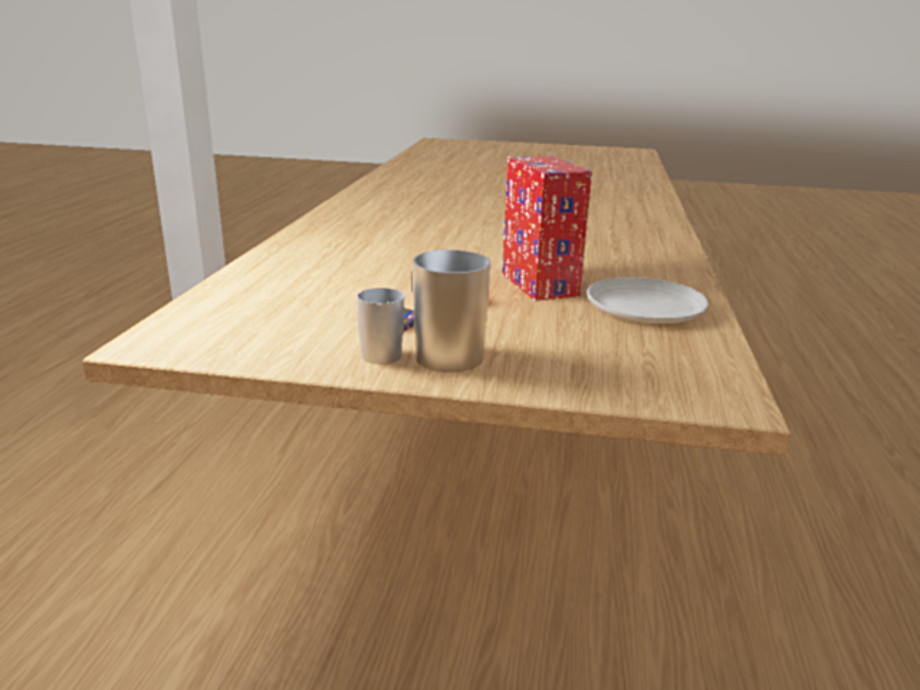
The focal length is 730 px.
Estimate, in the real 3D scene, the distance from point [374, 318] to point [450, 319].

~9.2 cm

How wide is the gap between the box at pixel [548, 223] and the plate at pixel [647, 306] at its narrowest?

~1.3 cm

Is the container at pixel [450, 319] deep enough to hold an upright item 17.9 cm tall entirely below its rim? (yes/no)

no

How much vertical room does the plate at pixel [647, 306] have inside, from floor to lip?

~1.5 cm

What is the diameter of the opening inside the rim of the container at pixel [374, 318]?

~5.5 cm

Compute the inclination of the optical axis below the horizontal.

~24 degrees

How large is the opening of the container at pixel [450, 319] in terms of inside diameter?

~8.8 cm

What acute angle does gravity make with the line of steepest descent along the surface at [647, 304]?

~90 degrees

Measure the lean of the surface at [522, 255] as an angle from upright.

~0 degrees

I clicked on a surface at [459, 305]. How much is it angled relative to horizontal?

~89 degrees

